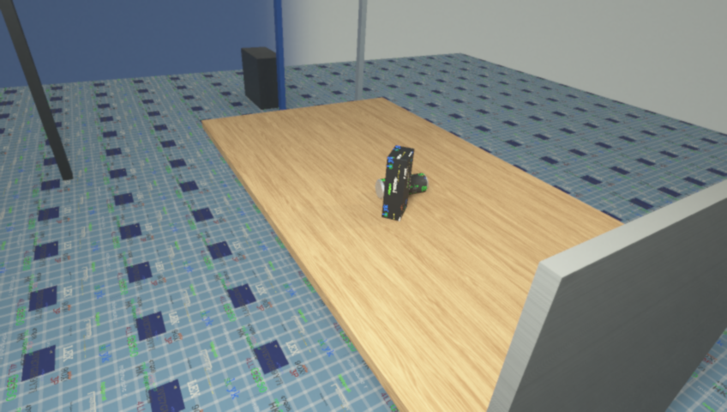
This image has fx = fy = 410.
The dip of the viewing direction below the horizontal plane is 31 deg.
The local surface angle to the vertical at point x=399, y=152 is 90 deg.
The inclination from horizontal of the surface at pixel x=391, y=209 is 90 deg.
